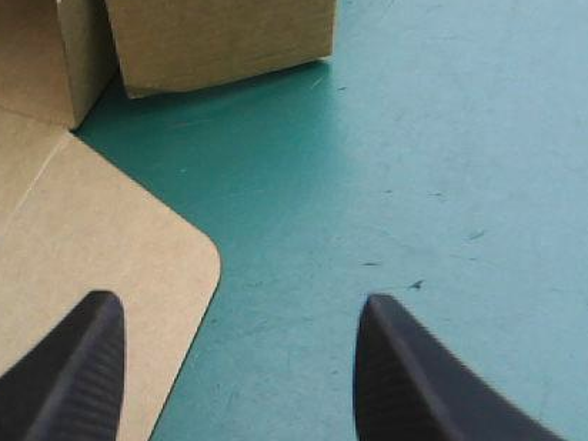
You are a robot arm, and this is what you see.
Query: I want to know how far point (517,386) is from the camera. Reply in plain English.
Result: 267 mm.
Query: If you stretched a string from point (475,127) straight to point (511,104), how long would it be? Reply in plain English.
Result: I'd say 21 mm.
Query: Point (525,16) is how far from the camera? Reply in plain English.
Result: Roughly 347 mm from the viewpoint.
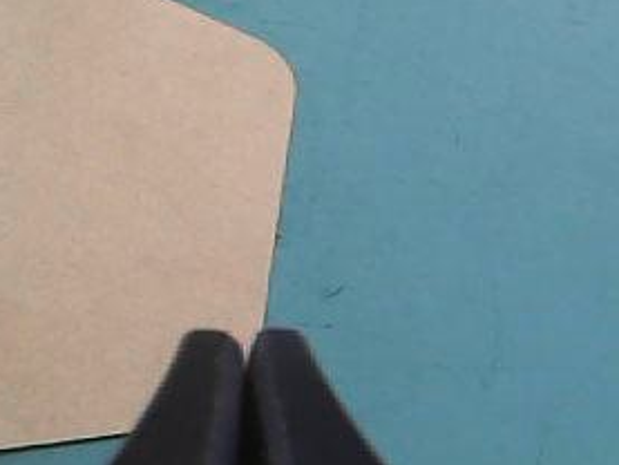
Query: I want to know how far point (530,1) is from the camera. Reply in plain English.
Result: 390 mm.
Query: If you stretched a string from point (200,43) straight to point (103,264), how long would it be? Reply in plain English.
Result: I'd say 90 mm.
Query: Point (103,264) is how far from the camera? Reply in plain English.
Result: Roughly 298 mm from the viewpoint.
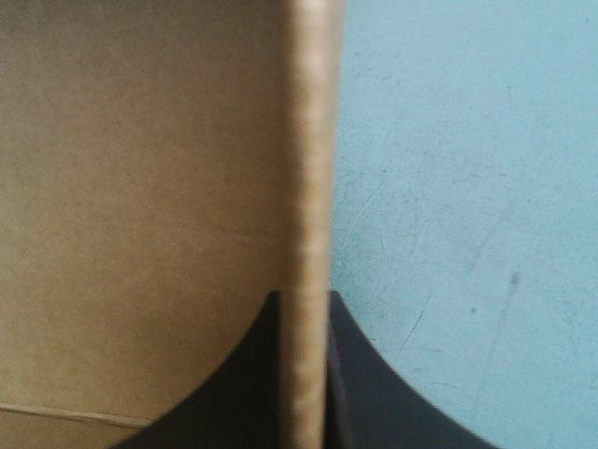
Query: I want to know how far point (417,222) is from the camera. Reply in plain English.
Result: 339 mm.
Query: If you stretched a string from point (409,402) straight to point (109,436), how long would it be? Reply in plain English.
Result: I'd say 144 mm.
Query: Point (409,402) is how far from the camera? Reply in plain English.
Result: Roughly 73 mm from the viewpoint.
